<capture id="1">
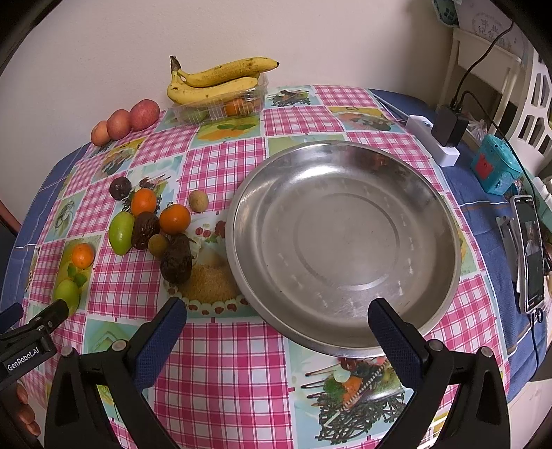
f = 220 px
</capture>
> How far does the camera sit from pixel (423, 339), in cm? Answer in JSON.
{"answer_cm": 6.0}
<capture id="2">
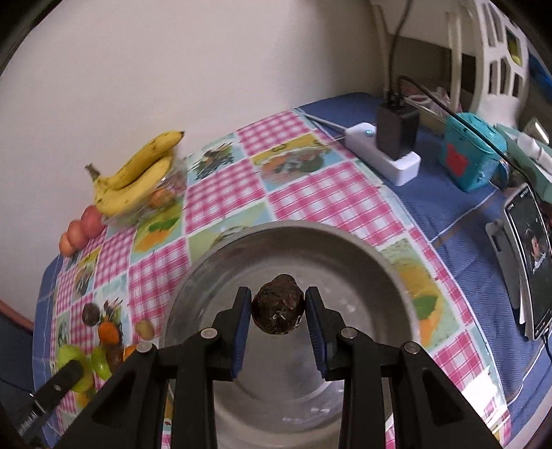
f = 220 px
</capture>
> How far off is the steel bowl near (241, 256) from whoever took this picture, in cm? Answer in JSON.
{"answer_cm": 22.1}
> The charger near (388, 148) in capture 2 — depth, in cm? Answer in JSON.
{"answer_cm": 22.6}
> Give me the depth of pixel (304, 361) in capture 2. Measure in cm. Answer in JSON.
{"answer_cm": 16.0}
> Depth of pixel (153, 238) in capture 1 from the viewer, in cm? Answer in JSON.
{"answer_cm": 20.0}
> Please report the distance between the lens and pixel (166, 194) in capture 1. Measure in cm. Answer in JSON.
{"answer_cm": 26.3}
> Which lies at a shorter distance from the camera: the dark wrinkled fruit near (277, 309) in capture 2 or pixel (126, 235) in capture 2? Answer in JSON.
{"answer": "dark wrinkled fruit near (277, 309) in capture 2"}
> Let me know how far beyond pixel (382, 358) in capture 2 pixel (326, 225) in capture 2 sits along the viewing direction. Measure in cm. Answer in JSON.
{"answer_cm": 13.3}
